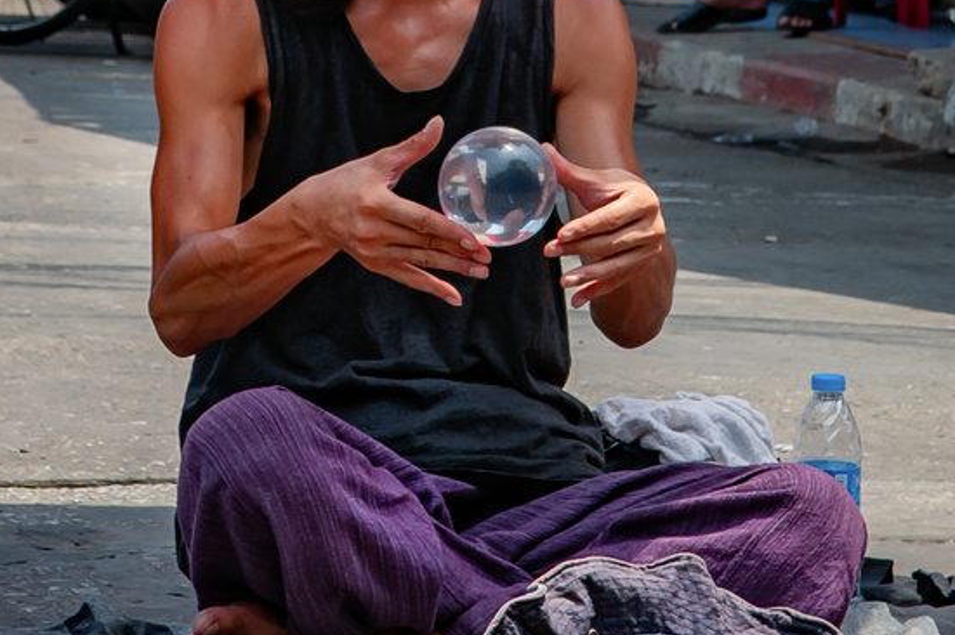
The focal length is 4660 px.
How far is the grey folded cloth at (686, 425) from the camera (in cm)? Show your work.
Edges: (602, 424), (772, 433)
Actual size ≈ 22.6 cm
Size in pixels = sqrt((772 - 602)^2 + (433 - 424)^2) = 170 px
Distance from the camera = focal length * actual size / size in pixels = 4660 * 22.6 / 170 = 619.5 cm
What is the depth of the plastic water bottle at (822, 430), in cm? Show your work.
Edges: (815, 374), (859, 504)
Actual size ≈ 20.1 cm
Size in pixels = sqrt((859 - 815)^2 + (504 - 374)^2) = 137 px
Distance from the camera = focal length * actual size / size in pixels = 4660 * 20.1 / 137 = 683.7 cm
